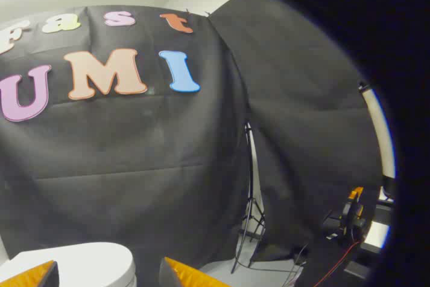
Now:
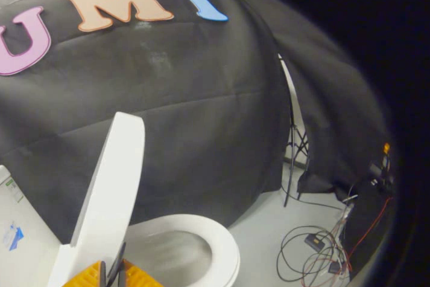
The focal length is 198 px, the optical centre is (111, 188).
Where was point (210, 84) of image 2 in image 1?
[161, 157]
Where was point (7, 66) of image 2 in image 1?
[13, 113]
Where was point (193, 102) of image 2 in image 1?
[142, 171]
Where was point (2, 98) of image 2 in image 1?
[2, 139]
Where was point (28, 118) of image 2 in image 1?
[15, 160]
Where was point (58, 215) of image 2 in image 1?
[15, 243]
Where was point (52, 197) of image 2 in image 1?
[15, 227]
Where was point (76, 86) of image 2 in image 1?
[56, 144]
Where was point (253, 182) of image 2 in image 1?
[194, 246]
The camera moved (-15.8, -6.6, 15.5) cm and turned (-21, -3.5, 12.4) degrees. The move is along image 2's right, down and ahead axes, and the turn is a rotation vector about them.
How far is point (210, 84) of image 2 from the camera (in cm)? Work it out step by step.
Match in image 1: (161, 157)
Lens distortion: too large to triangulate
Depth ≈ 54.6 cm
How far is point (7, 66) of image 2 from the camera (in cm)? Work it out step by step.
Match in image 1: (13, 113)
Lens distortion: too large to triangulate
Depth ≈ 53.2 cm
